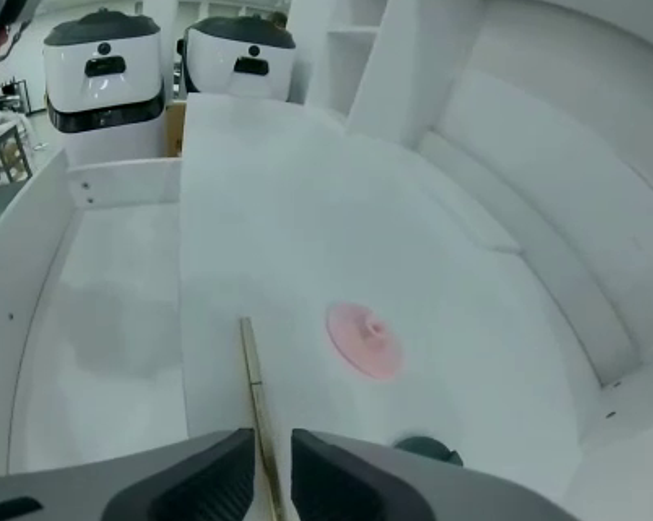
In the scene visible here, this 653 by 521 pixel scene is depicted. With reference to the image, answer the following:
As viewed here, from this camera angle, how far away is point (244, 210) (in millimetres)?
223

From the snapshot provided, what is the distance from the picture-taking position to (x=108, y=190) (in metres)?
0.32

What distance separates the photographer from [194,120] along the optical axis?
1.291 ft

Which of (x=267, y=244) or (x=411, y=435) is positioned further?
(x=267, y=244)

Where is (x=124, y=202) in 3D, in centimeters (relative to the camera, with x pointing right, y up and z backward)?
(-35.1, 12.3, -35.0)

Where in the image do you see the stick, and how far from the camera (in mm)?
[257, 396], 110 mm

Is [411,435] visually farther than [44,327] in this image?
No

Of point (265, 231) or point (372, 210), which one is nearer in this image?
point (265, 231)

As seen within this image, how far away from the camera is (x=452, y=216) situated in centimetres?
41.0

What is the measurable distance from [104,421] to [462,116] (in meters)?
0.87

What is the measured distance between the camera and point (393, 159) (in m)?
0.54

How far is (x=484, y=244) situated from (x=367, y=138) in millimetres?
379

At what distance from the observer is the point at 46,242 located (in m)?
0.21

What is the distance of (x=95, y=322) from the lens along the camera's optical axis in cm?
20.0

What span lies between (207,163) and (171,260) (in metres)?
0.14

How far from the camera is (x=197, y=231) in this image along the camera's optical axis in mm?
182

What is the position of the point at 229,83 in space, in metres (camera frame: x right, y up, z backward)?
(-0.408, 0.871, -1.026)

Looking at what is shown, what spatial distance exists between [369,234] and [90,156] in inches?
49.59
